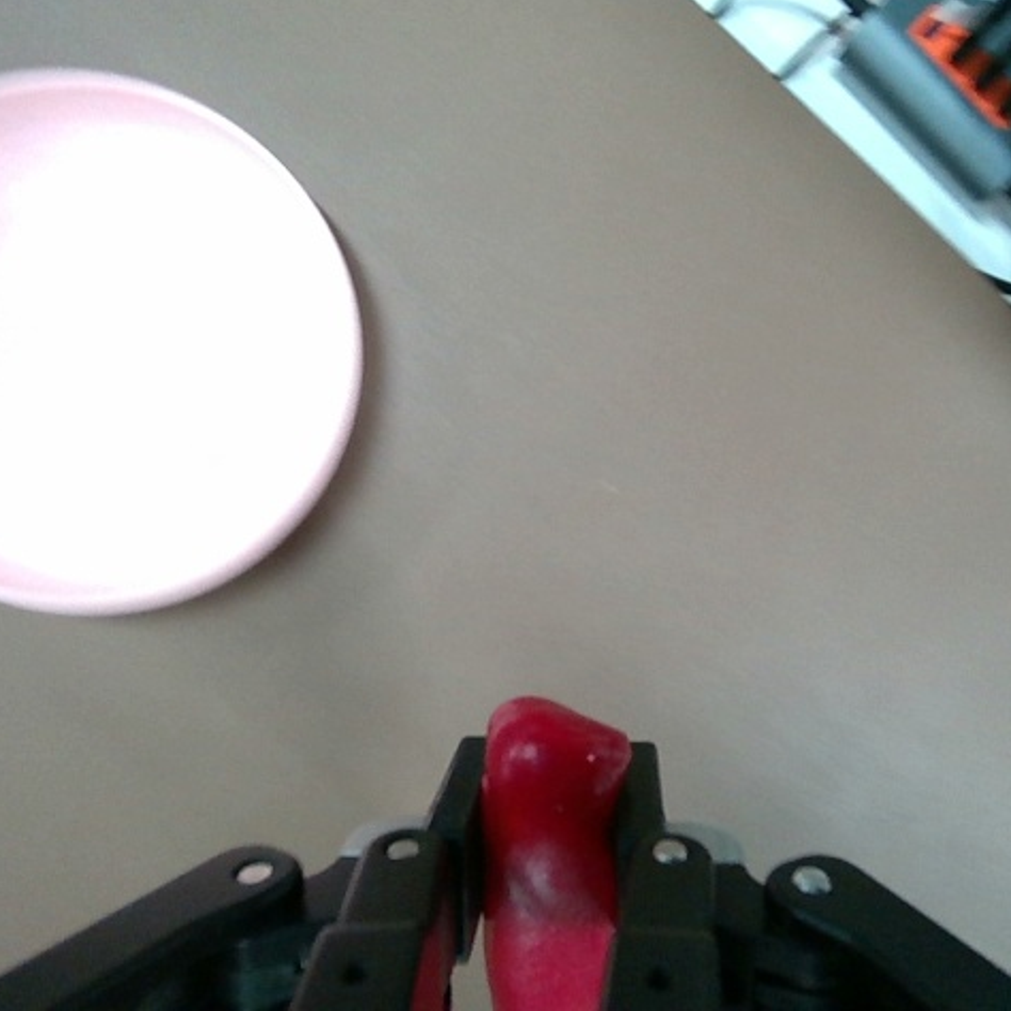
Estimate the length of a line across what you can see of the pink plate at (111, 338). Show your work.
True span ≈ 19.8 cm
Edge pixels: (140, 82), (140, 611)
Span in the image = 611 - 82 = 529 px
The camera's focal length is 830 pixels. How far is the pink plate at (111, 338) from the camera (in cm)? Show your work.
Depth = focal length · true span / span in the image = 830 · 19.8 / 529 = 31.1 cm
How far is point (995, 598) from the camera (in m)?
0.374
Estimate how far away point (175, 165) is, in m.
0.322
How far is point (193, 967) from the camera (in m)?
0.096
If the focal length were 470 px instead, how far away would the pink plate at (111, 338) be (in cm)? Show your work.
Depth = focal length · true span / span in the image = 470 · 19.8 / 529 = 17.6 cm
